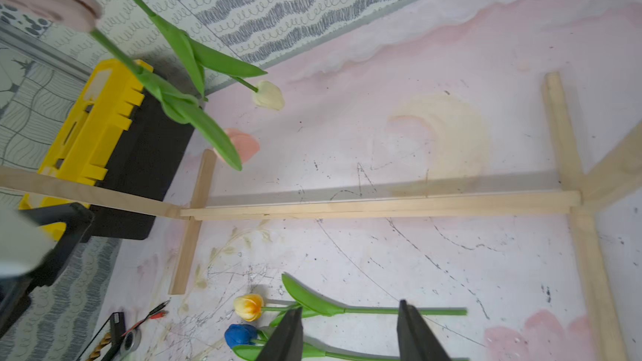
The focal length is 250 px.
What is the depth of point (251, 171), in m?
0.48
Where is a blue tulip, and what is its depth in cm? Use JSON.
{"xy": [240, 334], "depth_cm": 34.1}
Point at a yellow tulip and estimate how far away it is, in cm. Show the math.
Pixel: (250, 302)
Edge pixels: (235, 311), (263, 304)
Apparent span = √((263 - 235)² + (311 - 304)²) = 29 px
Actual span ≈ 4.0 cm
Depth = focal length · actual span / apparent span = 250 · 4.0 / 29 = 34.5 cm
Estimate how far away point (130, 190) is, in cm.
52.8
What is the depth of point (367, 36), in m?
0.45
